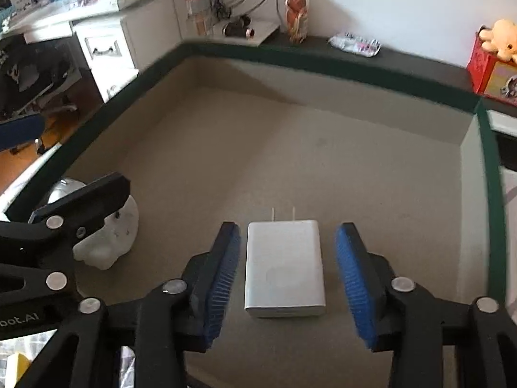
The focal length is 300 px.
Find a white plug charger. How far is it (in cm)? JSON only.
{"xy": [283, 269], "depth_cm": 13.9}
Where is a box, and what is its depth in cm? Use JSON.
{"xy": [490, 165], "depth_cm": 15.1}
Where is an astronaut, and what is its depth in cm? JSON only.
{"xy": [110, 237], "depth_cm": 14.6}
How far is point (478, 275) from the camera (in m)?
0.119
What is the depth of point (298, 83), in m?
0.253
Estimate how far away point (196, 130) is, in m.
0.247
